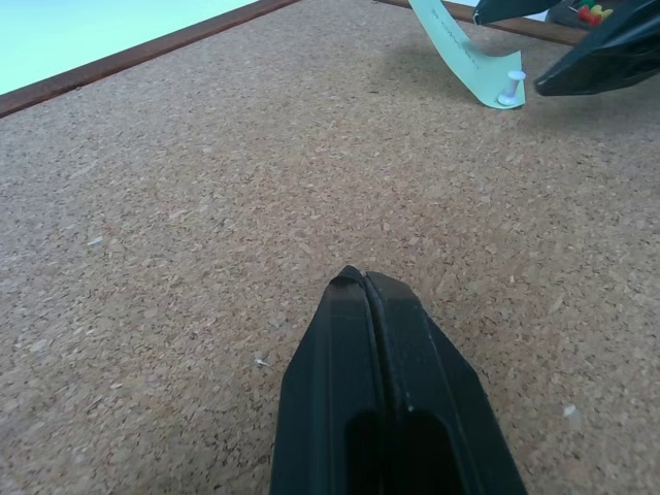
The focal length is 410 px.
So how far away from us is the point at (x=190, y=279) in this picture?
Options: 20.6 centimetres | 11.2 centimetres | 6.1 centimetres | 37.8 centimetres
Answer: 11.2 centimetres
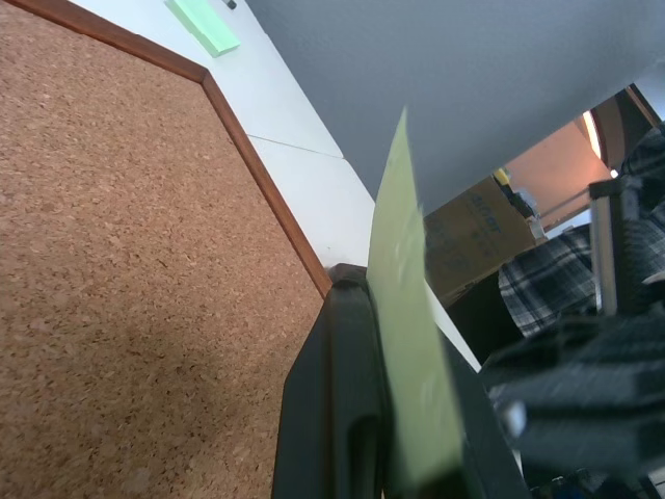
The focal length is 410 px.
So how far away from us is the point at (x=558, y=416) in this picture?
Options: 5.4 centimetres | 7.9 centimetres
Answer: 7.9 centimetres
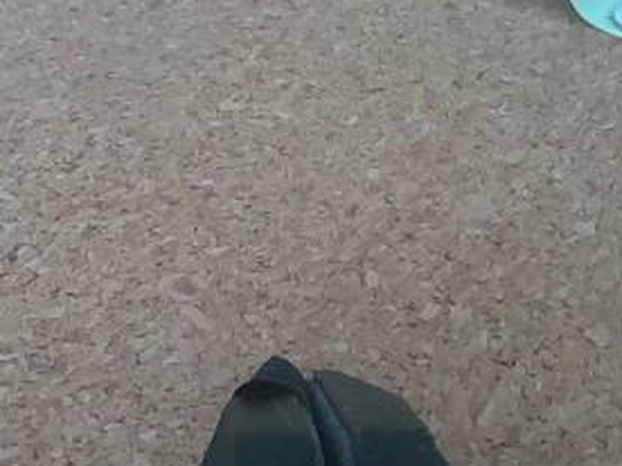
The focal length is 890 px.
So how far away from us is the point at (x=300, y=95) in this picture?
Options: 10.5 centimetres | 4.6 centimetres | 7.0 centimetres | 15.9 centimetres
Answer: 15.9 centimetres
